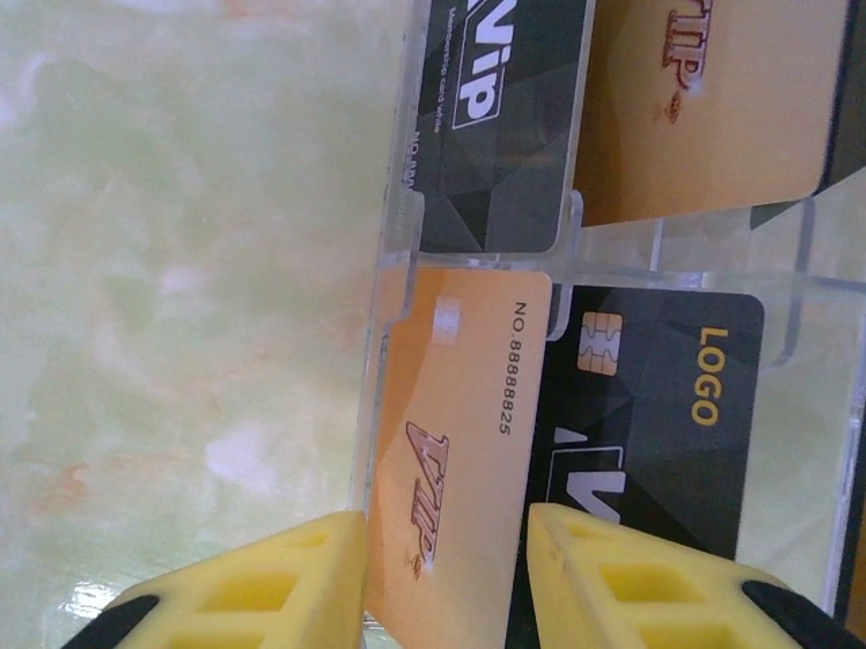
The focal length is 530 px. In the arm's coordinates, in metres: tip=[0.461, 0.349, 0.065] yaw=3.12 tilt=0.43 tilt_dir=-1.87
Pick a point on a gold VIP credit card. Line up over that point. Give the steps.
Gold VIP credit card: at (467, 406)
Where the gripper would land: (437, 505)
Offset right in the image ≈ 0.007 m
Offset up in the image ≈ 0.020 m
Image right, in the arm's axes = (cos(yaw), sin(yaw)) = (cos(3.12), sin(3.12)) = (-1.000, 0.022)
Image up, in the arm's axes = (-sin(yaw), cos(yaw)) = (-0.022, -1.000)
Move = offset right × image right + offset up × image up = 0.007 × (-1.000, 0.022) + 0.020 × (-0.022, -1.000) = (-0.007, -0.020) m
Target = tip + move = (0.461, 0.349) + (-0.007, -0.020) = (0.454, 0.329) m
Distance to move = √((-0.007)² + (-0.020)²) = 0.021 m
Lined up before moving (within 0.02 m)? 0.021 ≥ 0.02, so no
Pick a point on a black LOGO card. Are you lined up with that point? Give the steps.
Black LOGO card: at (650, 406)
Where the gripper would land: (437, 505)
Offset right in the image ≈ 0.035 m
Offset up in the image ≈ 0.022 m
Image right, in the arm's axes = (cos(yaw), sin(yaw)) = (cos(3.12), sin(3.12)) = (-1.000, 0.022)
Image up, in the arm's axes = (-sin(yaw), cos(yaw)) = (-0.022, -1.000)
Move = offset right × image right + offset up × image up = 0.035 × (-1.000, 0.022) + 0.022 × (-0.022, -1.000) = (-0.035, -0.021) m
Target = tip + move = (0.461, 0.349) + (-0.035, -0.021) = (0.426, 0.328) m
Distance to move = √((-0.035)² + (-0.021)²) = 0.041 m
Lined up (within 0.02 m)? 0.041 ≥ 0.02, so no
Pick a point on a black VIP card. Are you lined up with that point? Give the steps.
Black VIP card: at (504, 122)
Where the gripper would land: (437, 505)
Offset right in the image ≈ 0.015 m
Offset up in the image ≈ 0.076 m
Image right, in the arm's axes = (cos(yaw), sin(yaw)) = (cos(3.12), sin(3.12)) = (-1.000, 0.022)
Image up, in the arm's axes = (-sin(yaw), cos(yaw)) = (-0.022, -1.000)
Move = offset right × image right + offset up × image up = 0.015 × (-1.000, 0.022) + 0.076 × (-0.022, -1.000) = (-0.017, -0.076) m
Target = tip + move = (0.461, 0.349) + (-0.017, -0.076) = (0.444, 0.273) m
Distance to move = √((-0.017)² + (-0.076)²) = 0.078 m
Lined up (within 0.02 m)? 0.078 ≥ 0.02, so no
